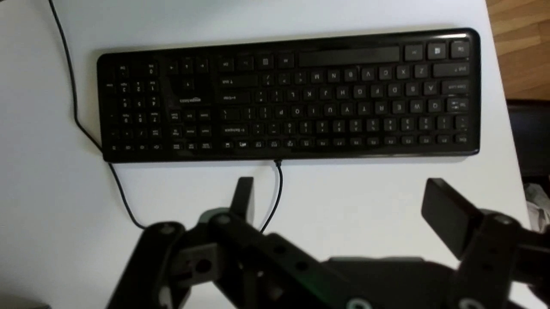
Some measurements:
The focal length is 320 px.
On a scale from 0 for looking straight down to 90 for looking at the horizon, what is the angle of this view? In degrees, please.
11°

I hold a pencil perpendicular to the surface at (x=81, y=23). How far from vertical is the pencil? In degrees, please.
0°

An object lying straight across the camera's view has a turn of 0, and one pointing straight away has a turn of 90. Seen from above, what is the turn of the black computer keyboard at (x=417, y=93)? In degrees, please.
2°

